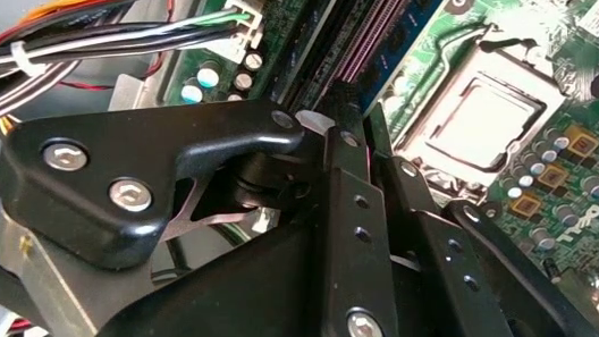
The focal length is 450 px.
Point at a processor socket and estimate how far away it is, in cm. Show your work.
Pixel: (481, 119)
Edge pixels: (439, 170), (528, 65)
Size in the image = sqrt((528 - 439)**2 + (170 - 65)**2) = 138 px
Real size ~ 5.5 cm
Depth = focal length * real size / size in the image = 450 * 5.5 / 138 = 17.9 cm
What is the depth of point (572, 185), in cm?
20.7
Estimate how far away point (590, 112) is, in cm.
18.7
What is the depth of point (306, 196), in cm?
11.1
